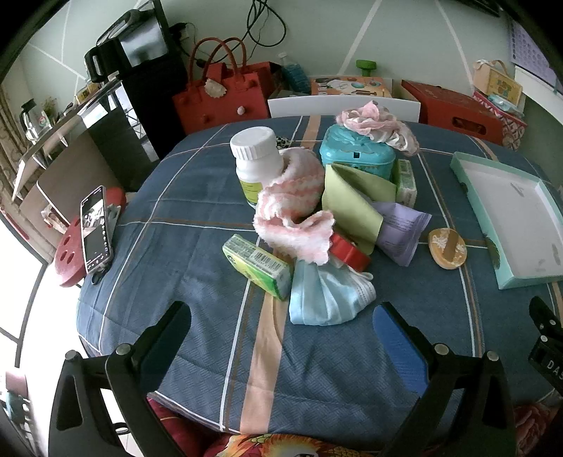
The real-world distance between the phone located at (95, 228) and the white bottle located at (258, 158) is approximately 33 centimetres.
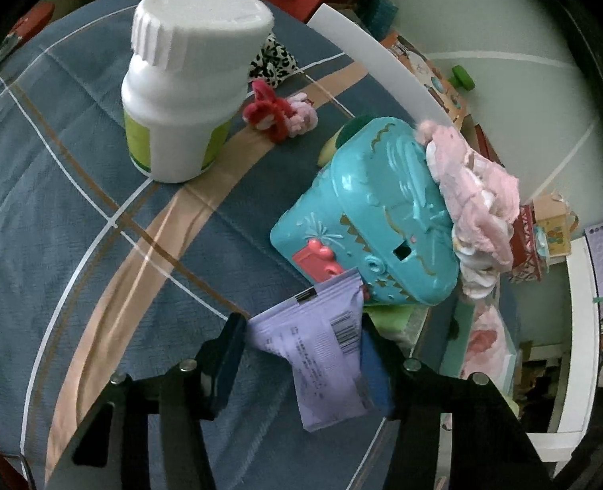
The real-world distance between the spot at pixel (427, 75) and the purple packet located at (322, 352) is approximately 54 centimetres.
